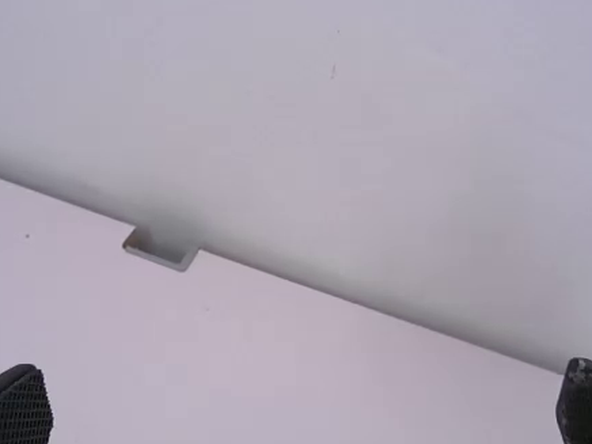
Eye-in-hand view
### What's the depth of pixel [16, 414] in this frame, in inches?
3.4 inches from the camera.

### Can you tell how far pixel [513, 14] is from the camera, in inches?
12.4 inches, roughly.

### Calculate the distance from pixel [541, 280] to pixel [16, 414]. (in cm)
Close to 41.7 centimetres.

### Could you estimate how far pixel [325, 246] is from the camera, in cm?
Its depth is about 47.7 centimetres.

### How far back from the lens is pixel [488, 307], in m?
It's roughly 0.461 metres from the lens.

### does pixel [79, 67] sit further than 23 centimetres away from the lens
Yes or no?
yes

